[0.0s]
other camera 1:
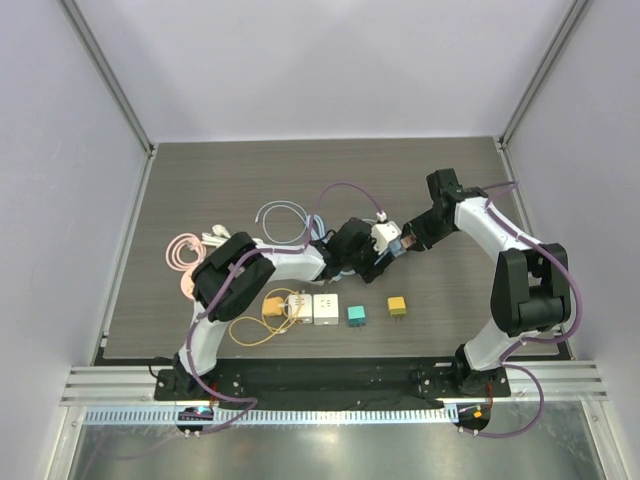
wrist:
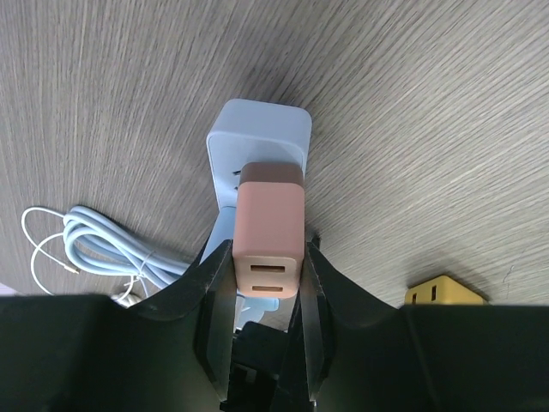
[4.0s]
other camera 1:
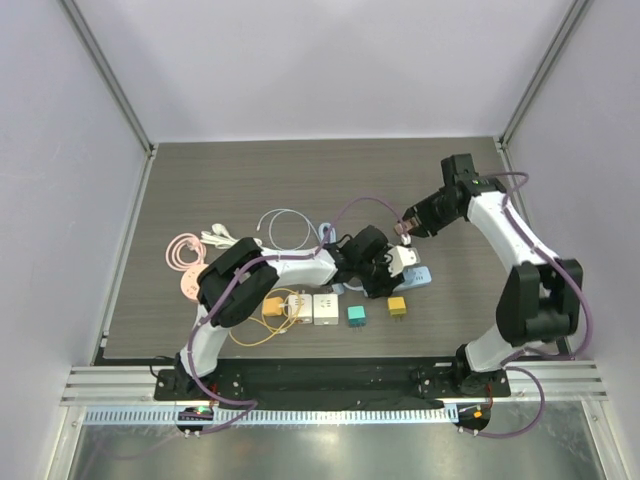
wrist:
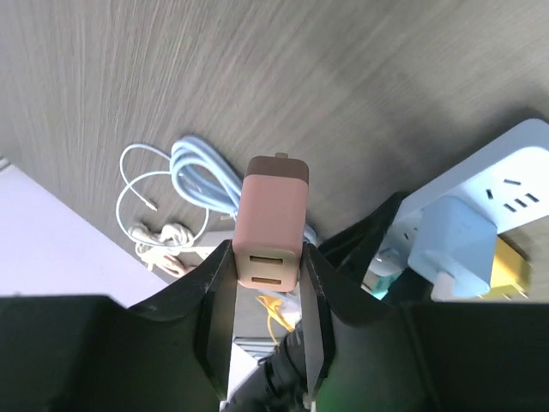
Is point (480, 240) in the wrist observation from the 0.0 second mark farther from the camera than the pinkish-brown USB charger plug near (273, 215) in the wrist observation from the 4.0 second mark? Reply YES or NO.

YES

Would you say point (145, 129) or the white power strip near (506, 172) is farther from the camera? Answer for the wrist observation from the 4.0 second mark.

Point (145, 129)

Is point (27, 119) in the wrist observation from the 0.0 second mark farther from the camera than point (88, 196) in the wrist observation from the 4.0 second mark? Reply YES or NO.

NO

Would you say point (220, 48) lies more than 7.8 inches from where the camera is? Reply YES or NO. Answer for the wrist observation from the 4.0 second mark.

YES

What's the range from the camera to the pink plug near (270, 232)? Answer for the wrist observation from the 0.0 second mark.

Roughly 4.8 inches

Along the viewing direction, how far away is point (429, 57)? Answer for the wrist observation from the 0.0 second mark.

Roughly 5.3 inches

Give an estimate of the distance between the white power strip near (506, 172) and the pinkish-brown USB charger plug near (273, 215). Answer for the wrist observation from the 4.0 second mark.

Roughly 5.2 inches

